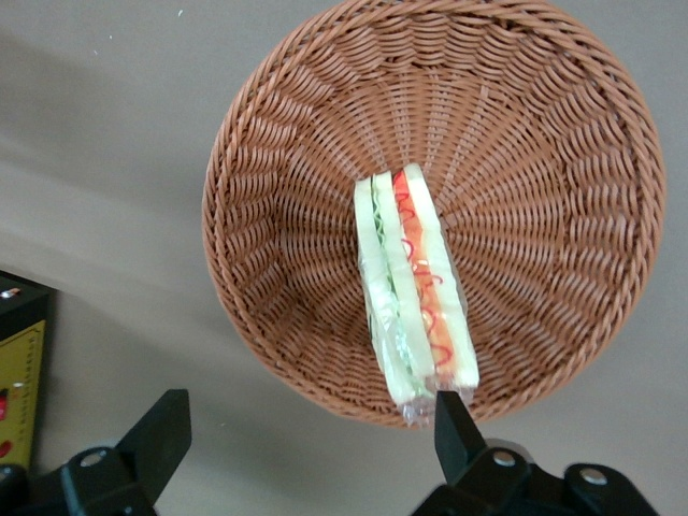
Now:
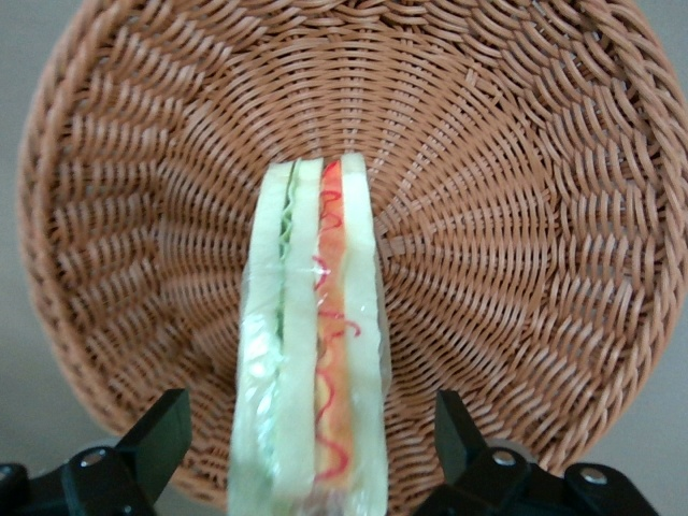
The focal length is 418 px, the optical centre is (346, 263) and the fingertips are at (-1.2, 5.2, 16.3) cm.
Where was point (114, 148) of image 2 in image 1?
[250, 192]
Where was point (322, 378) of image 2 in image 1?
[425, 312]
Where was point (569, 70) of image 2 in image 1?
[553, 78]
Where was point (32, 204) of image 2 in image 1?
[214, 239]
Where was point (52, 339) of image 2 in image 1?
[236, 324]
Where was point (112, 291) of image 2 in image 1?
[262, 287]
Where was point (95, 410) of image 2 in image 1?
[273, 367]
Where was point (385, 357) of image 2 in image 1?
[460, 293]
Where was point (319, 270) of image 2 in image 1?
[408, 247]
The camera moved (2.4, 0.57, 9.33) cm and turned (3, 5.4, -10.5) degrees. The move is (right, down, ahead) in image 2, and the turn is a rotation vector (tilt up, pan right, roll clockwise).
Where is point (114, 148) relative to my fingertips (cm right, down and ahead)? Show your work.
Same point in image 1: (250, 192)
Lens distortion: small
Corrected for the turn = (250, 192) rotated by (-3, -5.4, 10.5) degrees = (222, 193)
Parallax in x = 222 - 114 = 108 px
Pixels from centre = 222 - 346 = -124 px
Depth = (focal length × move right - pixels from centre × move ahead) / parallax = (418 × 2.4 - (-124) × 9.33) / 108 = (1003.2 - (-1156.92)) / 108 = 2160.12 / 108 = 20.0 cm
Right of the camera = (x - centre x) × depth / focal length = (114 - 346) × 20.0 / 418 = -11.1 cm
Down from the camera = (y - centre y) × depth / focal length = (148 - 263) × 20.0 / 418 = -5.5 cm
From the fingertips = (right, down, depth) - fingertips = (-11.1, -5.5, 20.0) - (-1.2, 5.2, 16.3) = (-9.9, -10.7, 3.7) cm
Between the fingers? no
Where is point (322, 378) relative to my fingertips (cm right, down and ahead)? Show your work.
Same point in image 1: (425, 312)
Lens distortion: small
Corrected for the turn = (425, 312) rotated by (-3, -5.4, 10.5) degrees = (373, 343)
Parallax in x = 373 - 322 = 51 px
Pixels from centre = 373 - 346 = 27 px
Depth = (focal length × move right - pixels from centre × move ahead) / parallax = (418 × 2.4 - 27 × 9.33) / 51 = (1003.2 - 251.91) / 51 = 751.29 / 51 = 14.7 cm
Right of the camera = (x - centre x) × depth / focal length = (322 - 346) × 14.7 / 418 = -0.8 cm
Down from the camera = (y - centre y) × depth / focal length = (378 - 263) × 14.7 / 418 = 4.0 cm
From the fingertips = (right, down, depth) - fingertips = (-0.8, 4.0, 14.7) - (-1.2, 5.2, 16.3) = (0.4, -1.2, -1.6) cm
Between the fingers? maybe
